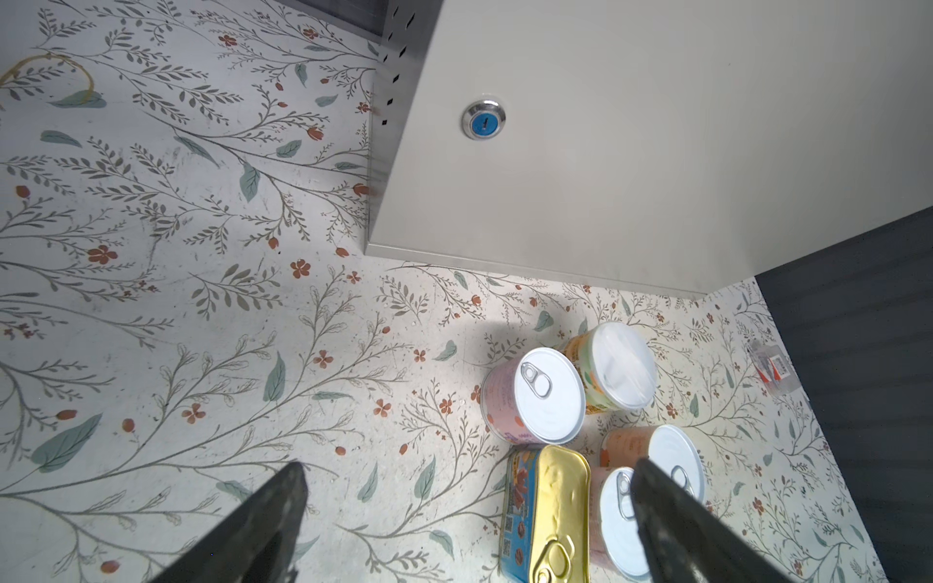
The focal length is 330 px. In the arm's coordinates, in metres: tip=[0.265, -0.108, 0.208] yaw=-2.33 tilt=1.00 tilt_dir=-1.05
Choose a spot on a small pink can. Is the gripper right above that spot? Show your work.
Small pink can: pixel (532, 397)
Where the gripper would land: (359, 476)
Error right in the image ~ 0.124 m
Error up in the image ~ 0.053 m
Image right, in the arm's axes = (cos(yaw), sin(yaw)) = (cos(-2.33), sin(-2.33)) = (-0.688, -0.725)
Image up, in the arm's axes = (-sin(yaw), cos(yaw)) = (0.725, -0.688)
Move = error right * image right + error up * image up = 0.124 * (-0.688, -0.725) + 0.053 * (0.725, -0.688) = (-0.047, -0.126) m
Goal = tip + move = (0.265, -0.108) + (-0.047, -0.126) = (0.218, -0.234) m
Distance to move = sqrt((-0.047)**2 + (-0.126)**2) = 0.134 m
Lined up (within 0.02 m)? 0.134 >= 0.02, so no
